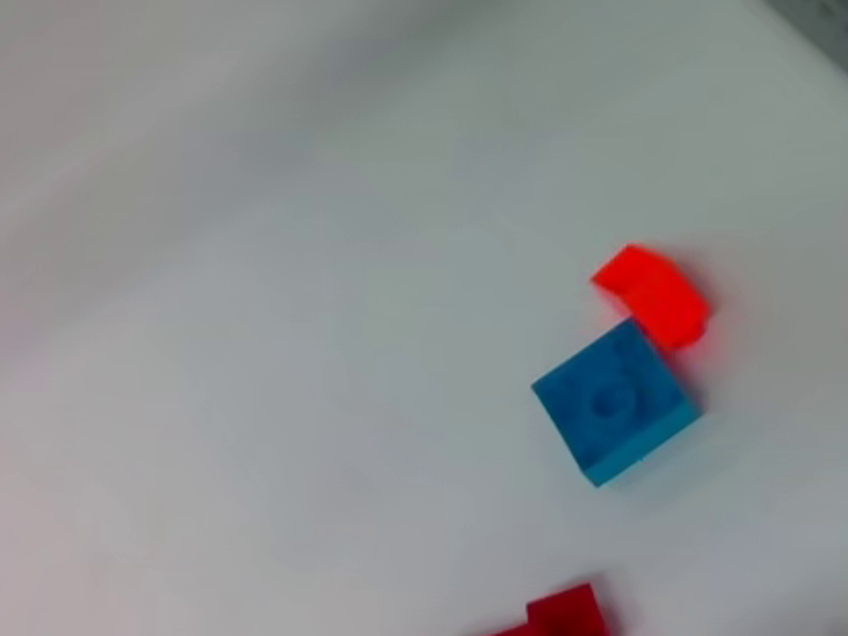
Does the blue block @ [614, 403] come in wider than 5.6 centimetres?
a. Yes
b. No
b
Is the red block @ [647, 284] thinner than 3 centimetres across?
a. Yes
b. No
a
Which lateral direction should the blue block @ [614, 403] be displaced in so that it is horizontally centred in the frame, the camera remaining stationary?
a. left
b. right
a
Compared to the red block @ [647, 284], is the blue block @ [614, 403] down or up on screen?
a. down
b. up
a
